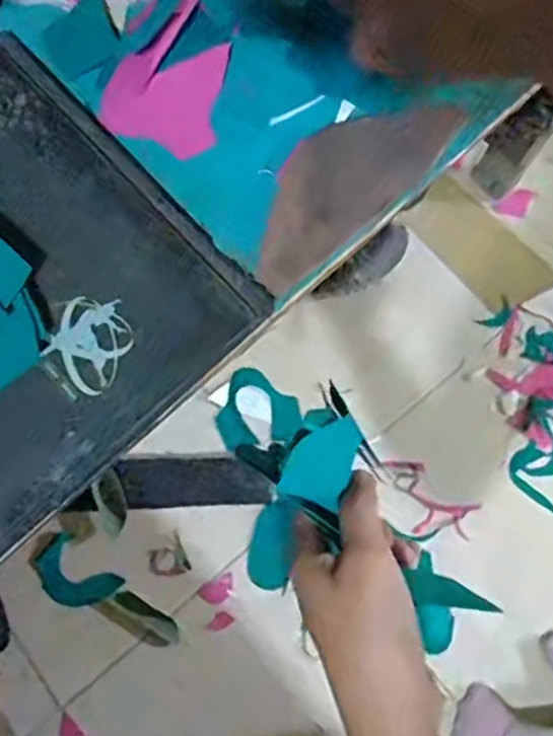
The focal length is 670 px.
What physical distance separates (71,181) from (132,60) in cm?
8.6

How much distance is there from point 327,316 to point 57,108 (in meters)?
0.622

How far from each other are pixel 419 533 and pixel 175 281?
68.3cm

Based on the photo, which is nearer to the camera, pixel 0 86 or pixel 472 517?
pixel 0 86

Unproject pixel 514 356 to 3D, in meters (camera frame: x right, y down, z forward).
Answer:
(0.351, -0.020, 1.008)

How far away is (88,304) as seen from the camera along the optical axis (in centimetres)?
35.6

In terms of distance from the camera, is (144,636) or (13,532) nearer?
(13,532)

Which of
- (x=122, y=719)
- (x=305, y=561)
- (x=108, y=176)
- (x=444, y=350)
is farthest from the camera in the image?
(x=444, y=350)

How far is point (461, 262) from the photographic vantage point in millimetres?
1030

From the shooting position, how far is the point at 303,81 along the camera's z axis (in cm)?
38.9

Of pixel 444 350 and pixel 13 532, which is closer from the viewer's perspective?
pixel 13 532

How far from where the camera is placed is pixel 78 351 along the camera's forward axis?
35.0cm

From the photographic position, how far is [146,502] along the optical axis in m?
0.935

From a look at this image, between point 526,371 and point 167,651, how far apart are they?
636 millimetres

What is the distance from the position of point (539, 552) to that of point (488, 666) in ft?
0.535

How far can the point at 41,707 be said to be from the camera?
0.900m

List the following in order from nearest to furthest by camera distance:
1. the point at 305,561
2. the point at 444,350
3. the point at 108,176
the point at 305,561 < the point at 108,176 < the point at 444,350

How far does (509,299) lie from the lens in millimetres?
1024

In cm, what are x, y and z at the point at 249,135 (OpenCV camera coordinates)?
(-1.7, -14.0, 39.0)

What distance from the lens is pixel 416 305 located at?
101.1cm

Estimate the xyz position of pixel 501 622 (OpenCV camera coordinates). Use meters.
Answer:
(0.295, 0.334, 0.925)

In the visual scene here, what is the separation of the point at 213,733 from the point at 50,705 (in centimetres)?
21.9

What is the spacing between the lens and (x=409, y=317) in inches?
39.58
